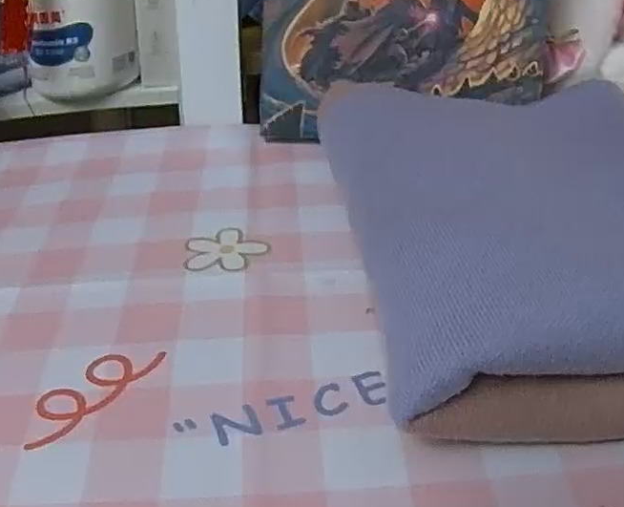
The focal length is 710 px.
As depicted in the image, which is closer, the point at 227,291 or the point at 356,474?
the point at 356,474

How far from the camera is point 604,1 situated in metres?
0.394

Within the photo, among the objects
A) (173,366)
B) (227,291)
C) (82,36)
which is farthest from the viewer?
(82,36)

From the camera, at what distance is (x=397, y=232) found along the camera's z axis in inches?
10.01

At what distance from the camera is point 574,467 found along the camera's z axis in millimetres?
216

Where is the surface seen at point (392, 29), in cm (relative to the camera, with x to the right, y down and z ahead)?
(4.4, -13.2, 40.0)

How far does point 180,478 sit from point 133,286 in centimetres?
11.4

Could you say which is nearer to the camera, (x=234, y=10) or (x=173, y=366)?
(x=173, y=366)

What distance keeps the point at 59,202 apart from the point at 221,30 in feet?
0.477

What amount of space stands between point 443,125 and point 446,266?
0.126 m

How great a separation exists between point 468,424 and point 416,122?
0.562 ft

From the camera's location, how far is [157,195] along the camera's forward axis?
15.03 inches

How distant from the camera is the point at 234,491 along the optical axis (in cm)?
21.1

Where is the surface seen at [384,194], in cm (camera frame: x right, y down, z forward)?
(2.8, -2.3, 28.0)

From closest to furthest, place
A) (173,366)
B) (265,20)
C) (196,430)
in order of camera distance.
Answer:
1. (196,430)
2. (173,366)
3. (265,20)

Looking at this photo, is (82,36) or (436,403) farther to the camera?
(82,36)

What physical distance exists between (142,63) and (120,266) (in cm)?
25.5

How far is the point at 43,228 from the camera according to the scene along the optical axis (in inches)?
14.05

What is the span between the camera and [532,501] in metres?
0.205

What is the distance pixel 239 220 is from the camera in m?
0.356

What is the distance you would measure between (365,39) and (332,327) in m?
0.200

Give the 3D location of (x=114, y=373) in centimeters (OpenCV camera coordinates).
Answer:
(-7.5, 4.3, 26.0)

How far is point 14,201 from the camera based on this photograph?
38.4 cm
